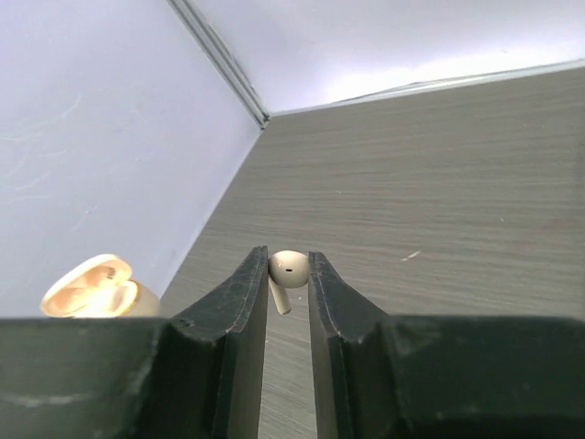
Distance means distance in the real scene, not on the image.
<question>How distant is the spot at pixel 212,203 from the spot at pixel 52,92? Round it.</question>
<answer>35 cm</answer>
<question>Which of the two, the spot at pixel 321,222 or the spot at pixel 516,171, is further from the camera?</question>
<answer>the spot at pixel 321,222</answer>
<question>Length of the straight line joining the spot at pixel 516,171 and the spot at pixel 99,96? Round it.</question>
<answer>66 cm</answer>
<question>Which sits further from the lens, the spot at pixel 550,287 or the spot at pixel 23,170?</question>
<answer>the spot at pixel 23,170</answer>
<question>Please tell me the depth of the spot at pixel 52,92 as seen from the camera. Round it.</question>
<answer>56 cm</answer>
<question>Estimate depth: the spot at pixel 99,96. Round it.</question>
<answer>62 cm</answer>
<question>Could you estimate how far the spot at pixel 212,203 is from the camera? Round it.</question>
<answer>79 cm</answer>
